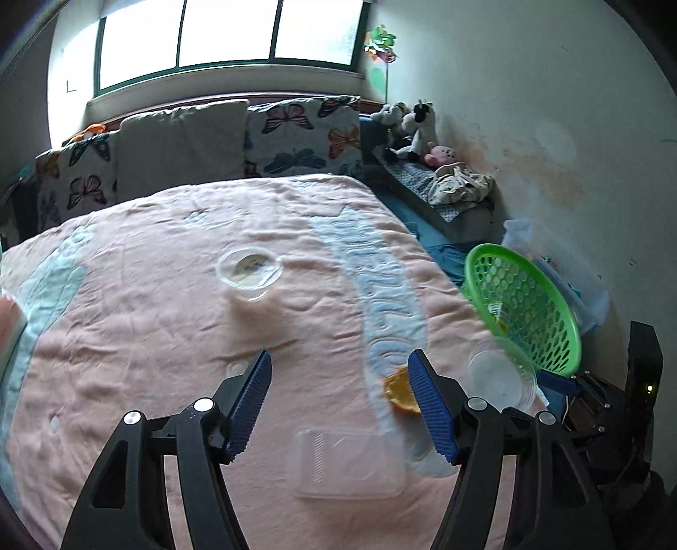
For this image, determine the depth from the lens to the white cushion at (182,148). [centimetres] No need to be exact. Maybe 79 centimetres.
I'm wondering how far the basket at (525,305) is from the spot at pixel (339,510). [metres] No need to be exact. Close to 0.50 metres.
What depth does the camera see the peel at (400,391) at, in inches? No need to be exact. Its depth is about 8 inches.
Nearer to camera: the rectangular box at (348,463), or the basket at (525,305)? That would be the rectangular box.
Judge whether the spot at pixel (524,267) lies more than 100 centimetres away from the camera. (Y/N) N
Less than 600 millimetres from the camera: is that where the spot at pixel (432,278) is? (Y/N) Y
